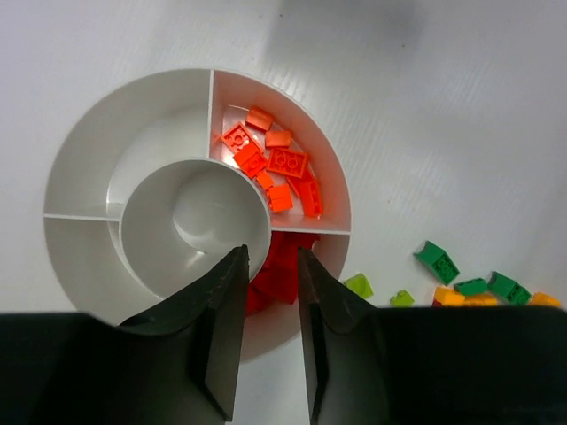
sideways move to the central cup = 1.9 in left
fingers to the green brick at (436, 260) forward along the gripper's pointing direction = 2.3 in
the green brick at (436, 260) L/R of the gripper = Right
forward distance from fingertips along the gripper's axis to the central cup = 2.2 in
